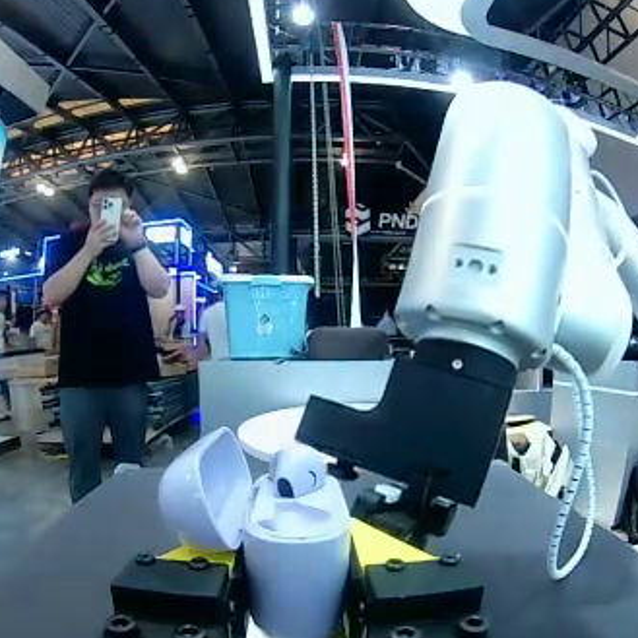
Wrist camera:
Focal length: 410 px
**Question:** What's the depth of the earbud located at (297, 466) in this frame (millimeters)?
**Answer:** 100mm.

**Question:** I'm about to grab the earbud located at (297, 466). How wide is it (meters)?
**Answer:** 0.014m.

